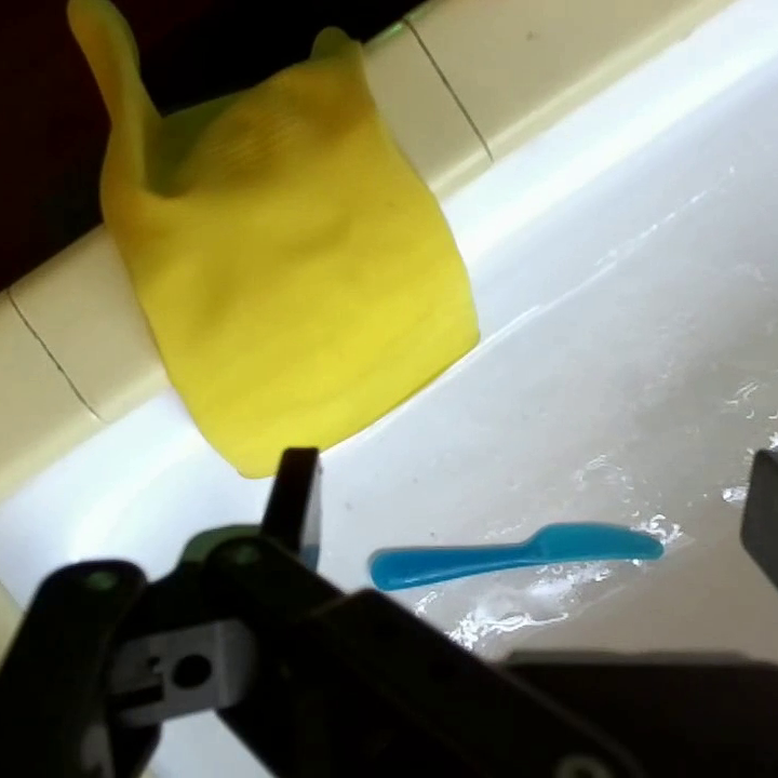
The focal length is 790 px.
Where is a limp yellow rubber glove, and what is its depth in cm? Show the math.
Position in the image: (276, 225)
Endpoints: (123, 256), (394, 144)
Size in the image = √((394 - 123)² + (256 - 144)²) = 293 px
Physical size ≈ 9.2 cm
Distance = focal length × physical size / size in the image = 790 × 9.2 / 293 = 24.8 cm
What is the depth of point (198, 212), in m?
0.246
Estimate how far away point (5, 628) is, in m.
0.292
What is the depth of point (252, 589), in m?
0.107
